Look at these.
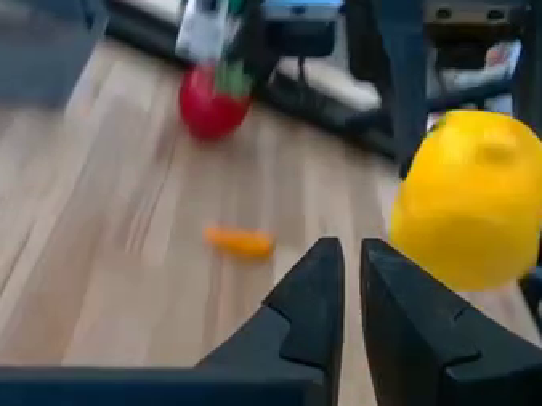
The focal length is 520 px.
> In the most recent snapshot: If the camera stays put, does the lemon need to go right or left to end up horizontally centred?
left
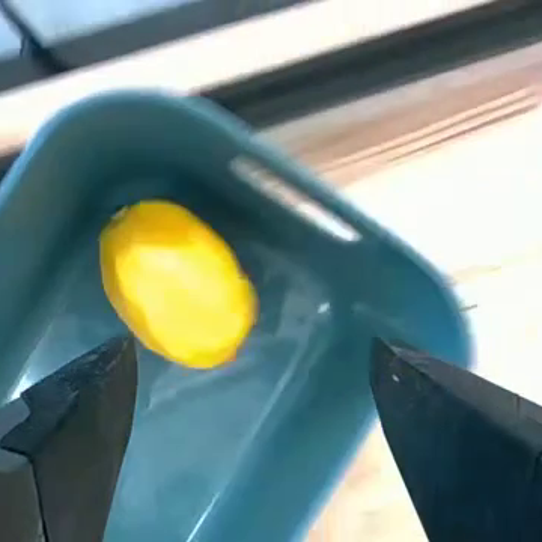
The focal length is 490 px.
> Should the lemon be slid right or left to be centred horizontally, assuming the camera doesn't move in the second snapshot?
right
